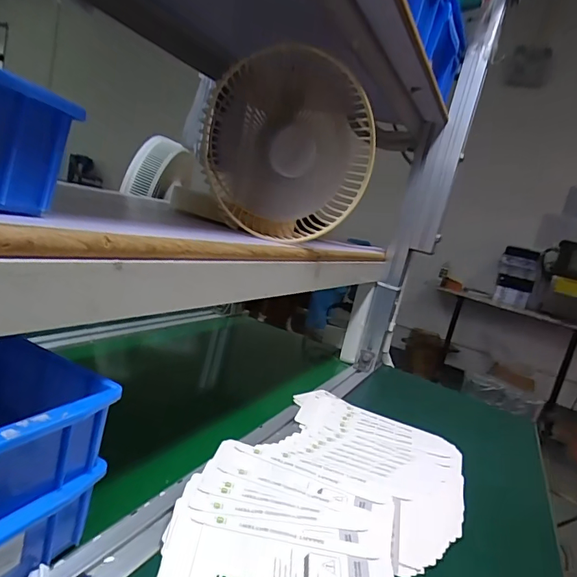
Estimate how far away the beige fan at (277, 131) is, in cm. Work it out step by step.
Endpoints: (287, 43), (287, 242)
Real span: about 23.0 cm
Span in the image = 242 - 43 = 199 px
Focal length: about 440 px
Distance = focal length * real span / span in the image = 440 * 23.0 / 199 = 50.9 cm
